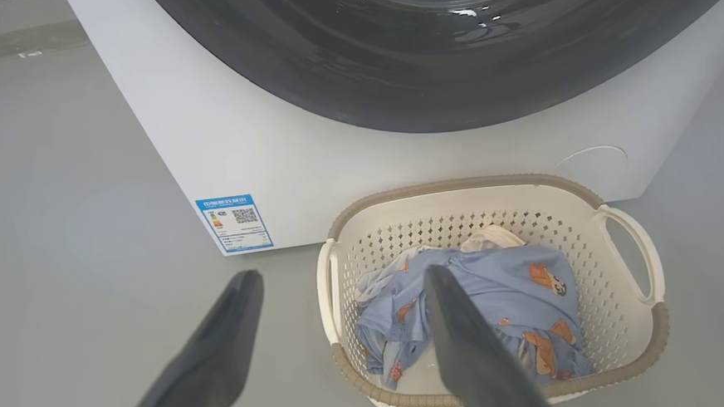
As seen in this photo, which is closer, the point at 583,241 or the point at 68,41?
the point at 583,241

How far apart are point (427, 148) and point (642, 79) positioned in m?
0.215

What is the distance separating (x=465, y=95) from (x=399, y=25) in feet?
0.259

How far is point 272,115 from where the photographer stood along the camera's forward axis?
377 mm

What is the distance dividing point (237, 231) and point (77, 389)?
257 mm

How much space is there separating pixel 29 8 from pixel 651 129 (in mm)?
1261

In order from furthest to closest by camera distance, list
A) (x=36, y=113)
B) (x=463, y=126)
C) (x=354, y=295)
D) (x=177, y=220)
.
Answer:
(x=36, y=113), (x=177, y=220), (x=354, y=295), (x=463, y=126)

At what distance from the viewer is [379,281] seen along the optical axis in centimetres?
46.3

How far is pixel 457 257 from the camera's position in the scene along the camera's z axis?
0.410 m

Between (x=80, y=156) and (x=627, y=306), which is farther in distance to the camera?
(x=80, y=156)

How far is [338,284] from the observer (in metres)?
0.392

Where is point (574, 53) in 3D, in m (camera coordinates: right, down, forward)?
(0.169, -0.118, 0.325)

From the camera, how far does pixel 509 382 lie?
0.071m

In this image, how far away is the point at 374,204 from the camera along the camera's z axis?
17.28 inches

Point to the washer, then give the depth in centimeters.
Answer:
[222, 141], 39.5 centimeters

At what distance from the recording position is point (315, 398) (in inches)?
17.17

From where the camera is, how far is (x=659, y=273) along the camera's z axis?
33.3 centimetres

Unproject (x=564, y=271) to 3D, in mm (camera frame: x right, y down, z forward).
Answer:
(211, 72, 430)

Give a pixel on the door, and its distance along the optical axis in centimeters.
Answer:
(290, 42), 30.3 centimeters
